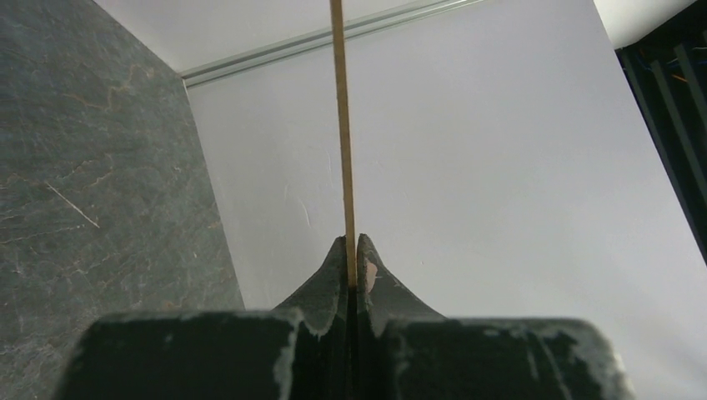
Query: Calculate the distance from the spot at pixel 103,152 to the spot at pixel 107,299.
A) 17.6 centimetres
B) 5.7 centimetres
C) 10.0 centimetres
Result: A
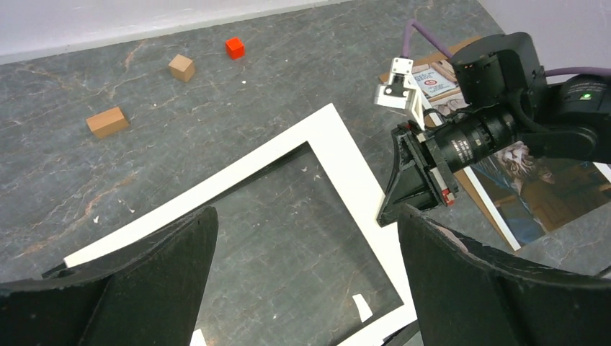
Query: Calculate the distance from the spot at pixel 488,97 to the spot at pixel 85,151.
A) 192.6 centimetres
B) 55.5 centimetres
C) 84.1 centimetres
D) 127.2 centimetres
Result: B
